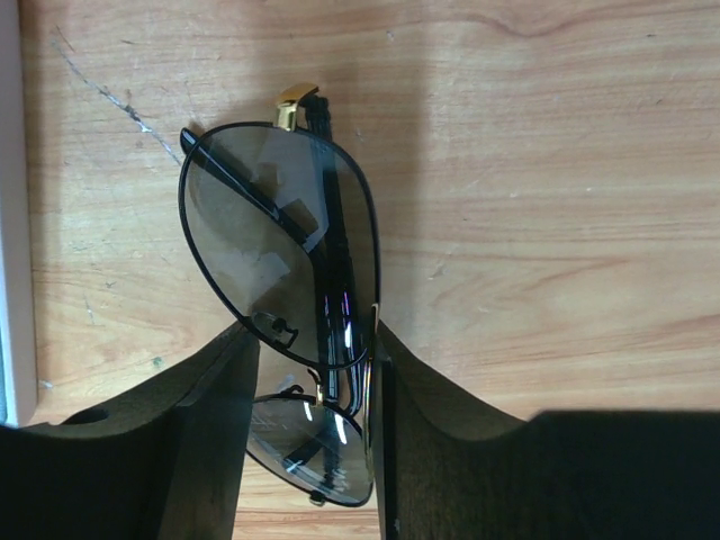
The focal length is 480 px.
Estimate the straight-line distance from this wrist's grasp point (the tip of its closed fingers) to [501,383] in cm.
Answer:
6.7

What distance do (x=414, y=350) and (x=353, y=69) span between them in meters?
0.087

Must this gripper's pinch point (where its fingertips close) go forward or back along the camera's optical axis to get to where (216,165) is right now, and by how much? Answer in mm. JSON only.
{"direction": "back", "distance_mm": 28}

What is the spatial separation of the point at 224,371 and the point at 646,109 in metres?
0.114

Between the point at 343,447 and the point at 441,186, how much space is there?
9.7cm

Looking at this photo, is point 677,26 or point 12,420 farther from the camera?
point 12,420

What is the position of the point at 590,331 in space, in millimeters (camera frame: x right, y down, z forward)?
(71, 19, 153)

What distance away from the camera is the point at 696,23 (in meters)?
0.108

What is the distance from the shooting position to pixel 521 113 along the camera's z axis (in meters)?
0.117

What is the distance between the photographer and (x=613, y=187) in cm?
12.8

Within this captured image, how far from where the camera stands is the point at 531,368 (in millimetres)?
161

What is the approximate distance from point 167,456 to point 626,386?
0.505ft

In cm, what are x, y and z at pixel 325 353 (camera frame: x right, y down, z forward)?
(-1.1, 2.5, 14.6)

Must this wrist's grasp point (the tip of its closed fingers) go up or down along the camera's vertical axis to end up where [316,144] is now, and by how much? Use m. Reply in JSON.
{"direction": "up", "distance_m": 0.049}

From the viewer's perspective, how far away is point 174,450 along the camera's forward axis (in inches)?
2.64

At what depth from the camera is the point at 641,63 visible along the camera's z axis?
0.112 metres

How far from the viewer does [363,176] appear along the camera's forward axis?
0.407 feet

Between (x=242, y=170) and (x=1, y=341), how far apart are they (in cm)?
9.2

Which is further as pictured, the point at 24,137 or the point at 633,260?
the point at 633,260

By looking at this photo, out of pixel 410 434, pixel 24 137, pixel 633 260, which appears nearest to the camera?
pixel 410 434

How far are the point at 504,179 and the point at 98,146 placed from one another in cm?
10.4

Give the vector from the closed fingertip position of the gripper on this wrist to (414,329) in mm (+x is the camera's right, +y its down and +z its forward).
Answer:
(32, 0, 3)

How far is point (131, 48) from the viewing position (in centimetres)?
10.7

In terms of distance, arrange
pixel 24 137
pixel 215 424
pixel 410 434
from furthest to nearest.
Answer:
pixel 24 137, pixel 215 424, pixel 410 434

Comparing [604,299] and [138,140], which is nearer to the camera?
[138,140]

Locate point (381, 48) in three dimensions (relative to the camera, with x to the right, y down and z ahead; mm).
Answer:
(5, -50, 108)

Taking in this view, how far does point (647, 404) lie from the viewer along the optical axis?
0.171 m
